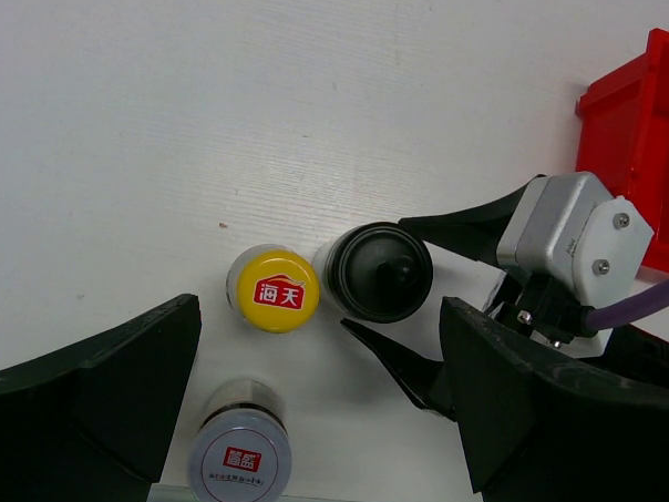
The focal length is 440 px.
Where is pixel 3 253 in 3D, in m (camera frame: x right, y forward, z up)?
(-0.245, 0.318, -0.002)

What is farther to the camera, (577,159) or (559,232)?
(577,159)

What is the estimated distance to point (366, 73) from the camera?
379 mm

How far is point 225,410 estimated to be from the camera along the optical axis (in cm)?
26.3

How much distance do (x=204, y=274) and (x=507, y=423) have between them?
0.289m

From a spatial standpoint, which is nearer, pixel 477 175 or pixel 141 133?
pixel 141 133

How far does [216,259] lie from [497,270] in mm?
243

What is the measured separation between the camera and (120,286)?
0.331m

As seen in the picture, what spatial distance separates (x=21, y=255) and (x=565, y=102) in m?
0.485

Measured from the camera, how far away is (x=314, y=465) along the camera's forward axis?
348mm

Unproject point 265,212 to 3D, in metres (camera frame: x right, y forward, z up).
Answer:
(-0.056, 0.355, 0.032)

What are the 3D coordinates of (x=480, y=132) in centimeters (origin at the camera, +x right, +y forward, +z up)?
(13.2, 39.5, 10.7)

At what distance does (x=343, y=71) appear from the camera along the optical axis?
0.375m

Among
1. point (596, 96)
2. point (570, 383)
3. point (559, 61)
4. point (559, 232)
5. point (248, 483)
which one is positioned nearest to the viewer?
point (570, 383)

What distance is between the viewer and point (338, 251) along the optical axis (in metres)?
0.255

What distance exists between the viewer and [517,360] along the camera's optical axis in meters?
0.088

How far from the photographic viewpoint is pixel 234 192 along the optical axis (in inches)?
13.83

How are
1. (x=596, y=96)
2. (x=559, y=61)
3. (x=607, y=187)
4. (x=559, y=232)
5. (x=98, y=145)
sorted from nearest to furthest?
(x=559, y=232)
(x=98, y=145)
(x=607, y=187)
(x=596, y=96)
(x=559, y=61)

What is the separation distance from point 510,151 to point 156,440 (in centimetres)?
38.1

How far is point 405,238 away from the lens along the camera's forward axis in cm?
26.2

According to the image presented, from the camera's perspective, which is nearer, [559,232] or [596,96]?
[559,232]

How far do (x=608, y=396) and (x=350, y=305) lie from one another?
0.192m

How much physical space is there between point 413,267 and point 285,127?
19.3 centimetres
